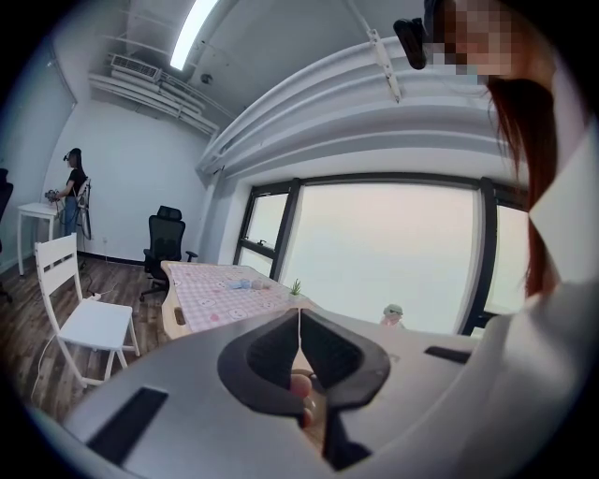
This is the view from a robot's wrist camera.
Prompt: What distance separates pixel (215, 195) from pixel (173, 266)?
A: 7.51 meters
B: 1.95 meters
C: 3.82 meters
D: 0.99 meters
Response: B

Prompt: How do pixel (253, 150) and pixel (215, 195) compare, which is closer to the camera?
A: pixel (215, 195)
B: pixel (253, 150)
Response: B

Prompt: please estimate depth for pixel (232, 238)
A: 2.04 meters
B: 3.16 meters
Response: A

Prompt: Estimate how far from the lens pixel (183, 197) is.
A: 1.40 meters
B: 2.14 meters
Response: B

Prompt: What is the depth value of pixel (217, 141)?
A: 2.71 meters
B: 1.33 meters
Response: B

